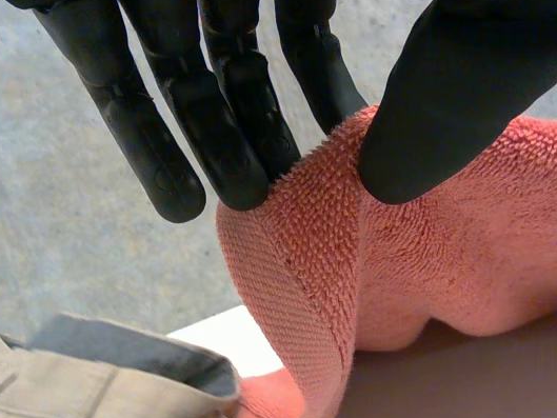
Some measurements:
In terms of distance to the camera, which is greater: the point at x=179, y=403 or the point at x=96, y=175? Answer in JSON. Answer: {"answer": "point at x=96, y=175"}
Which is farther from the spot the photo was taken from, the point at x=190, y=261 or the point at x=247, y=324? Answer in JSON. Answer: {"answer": "point at x=190, y=261"}
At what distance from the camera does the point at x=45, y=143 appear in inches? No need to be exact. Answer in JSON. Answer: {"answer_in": 24}
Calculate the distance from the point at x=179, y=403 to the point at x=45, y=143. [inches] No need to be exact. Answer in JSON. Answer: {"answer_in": 19}
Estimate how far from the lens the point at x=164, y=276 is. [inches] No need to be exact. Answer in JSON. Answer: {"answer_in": 26}
